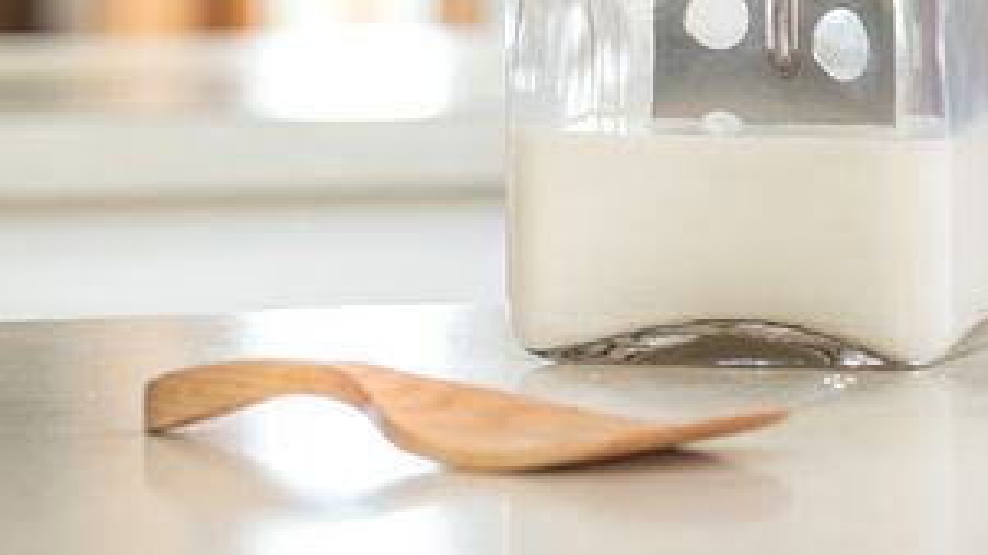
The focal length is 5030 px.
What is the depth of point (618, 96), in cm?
154.1
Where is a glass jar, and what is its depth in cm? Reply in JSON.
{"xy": [766, 11], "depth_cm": 151.5}
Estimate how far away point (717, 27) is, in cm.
152.4
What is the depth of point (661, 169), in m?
1.518
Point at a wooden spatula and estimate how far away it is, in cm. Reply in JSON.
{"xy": [434, 415], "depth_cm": 139.9}
